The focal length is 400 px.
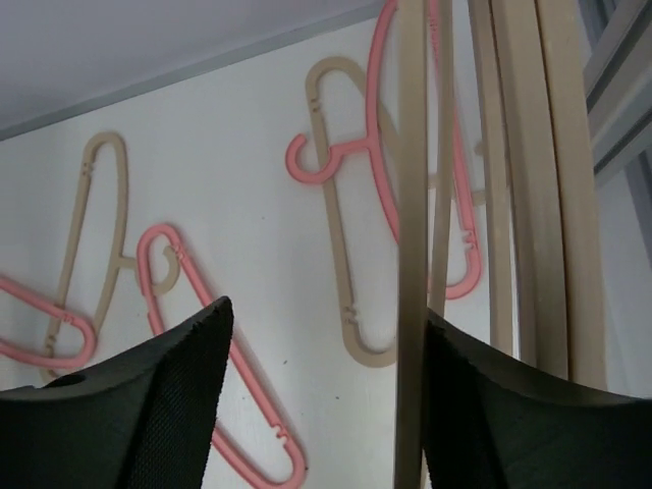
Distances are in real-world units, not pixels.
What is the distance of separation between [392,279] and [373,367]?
108 mm

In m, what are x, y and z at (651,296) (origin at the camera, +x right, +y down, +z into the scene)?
(0.343, 0.052, 0.415)

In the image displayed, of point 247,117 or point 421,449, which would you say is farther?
point 247,117

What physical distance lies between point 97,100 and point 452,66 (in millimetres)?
599

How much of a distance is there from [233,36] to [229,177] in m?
0.221

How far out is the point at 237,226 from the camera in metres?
0.570

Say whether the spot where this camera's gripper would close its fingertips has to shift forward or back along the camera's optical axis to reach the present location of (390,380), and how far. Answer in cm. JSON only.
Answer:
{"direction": "forward", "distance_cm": 32.6}

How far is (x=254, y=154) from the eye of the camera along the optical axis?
580 mm

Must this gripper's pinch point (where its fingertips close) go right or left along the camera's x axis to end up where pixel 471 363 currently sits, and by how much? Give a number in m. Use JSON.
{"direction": "right", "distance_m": 0.034}

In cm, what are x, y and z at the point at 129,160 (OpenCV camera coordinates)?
(-32.2, -14.4, 65.1)

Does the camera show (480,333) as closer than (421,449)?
No

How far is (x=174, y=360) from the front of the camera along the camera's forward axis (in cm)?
8.9

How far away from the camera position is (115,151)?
2.173 ft

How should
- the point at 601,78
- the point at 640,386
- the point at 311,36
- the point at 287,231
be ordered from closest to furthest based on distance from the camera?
the point at 601,78 < the point at 640,386 < the point at 287,231 < the point at 311,36

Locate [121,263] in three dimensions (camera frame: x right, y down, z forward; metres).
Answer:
(-0.320, 0.024, 0.622)

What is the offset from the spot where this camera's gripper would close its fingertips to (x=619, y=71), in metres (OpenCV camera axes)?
(0.134, -0.098, 0.025)

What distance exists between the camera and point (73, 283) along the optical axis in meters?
0.648

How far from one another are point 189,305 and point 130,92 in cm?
38.8

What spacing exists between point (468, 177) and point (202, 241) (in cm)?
37.6

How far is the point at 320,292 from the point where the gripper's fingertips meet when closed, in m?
0.371

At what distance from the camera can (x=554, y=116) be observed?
3.92 inches

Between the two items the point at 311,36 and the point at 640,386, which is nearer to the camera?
the point at 640,386

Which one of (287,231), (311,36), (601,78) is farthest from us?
(311,36)

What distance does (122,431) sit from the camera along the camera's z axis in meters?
0.064

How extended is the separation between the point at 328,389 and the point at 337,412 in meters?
0.029

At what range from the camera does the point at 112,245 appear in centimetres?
63.4

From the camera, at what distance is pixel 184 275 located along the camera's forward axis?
1.919 ft
